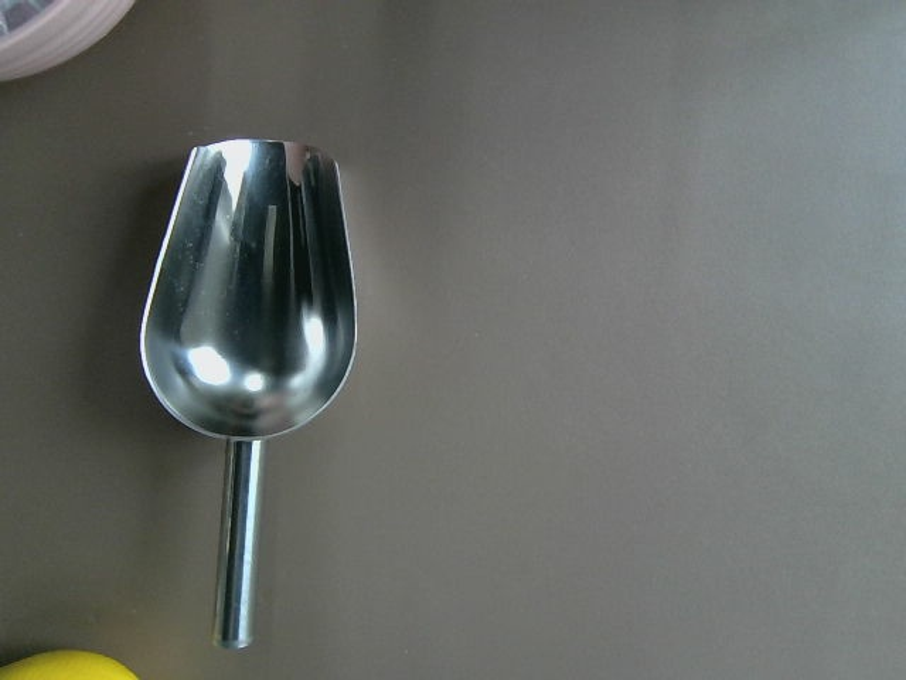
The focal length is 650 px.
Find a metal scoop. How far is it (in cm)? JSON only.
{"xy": [248, 284], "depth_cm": 32.0}
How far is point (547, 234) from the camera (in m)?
0.344
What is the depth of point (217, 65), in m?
0.327
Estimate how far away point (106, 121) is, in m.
0.327
